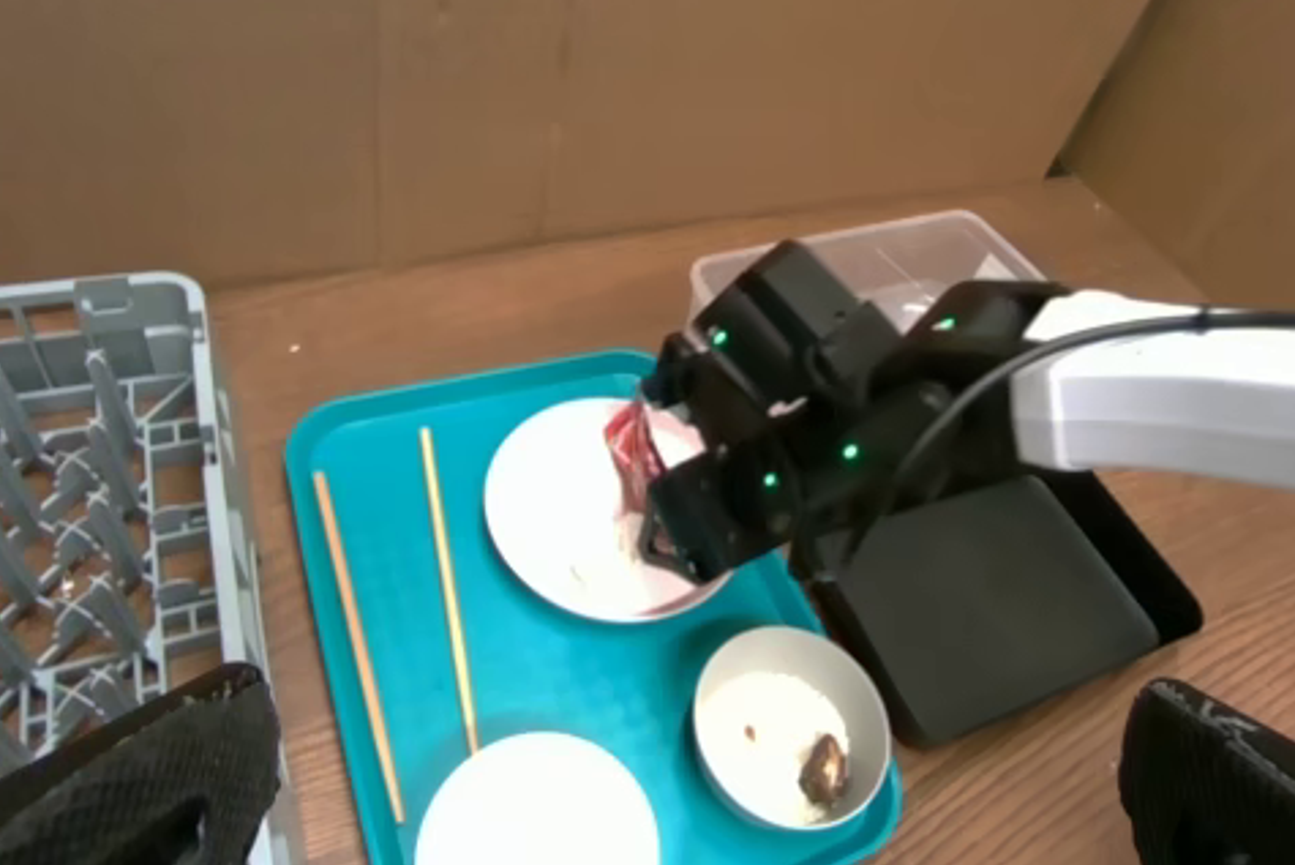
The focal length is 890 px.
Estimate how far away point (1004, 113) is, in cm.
98.2
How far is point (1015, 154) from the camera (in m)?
1.05
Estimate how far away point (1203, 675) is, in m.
0.66
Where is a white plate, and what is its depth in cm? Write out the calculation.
Location: (565, 533)
Edge pixels: (528, 418), (646, 622)
Size in the image = √((646 − 528)² + (622 − 418)²) = 236 px
Real size ≈ 17.2 cm
Depth = focal length × real size ÷ size in the image = 890 × 17.2 ÷ 236 = 64.9 cm
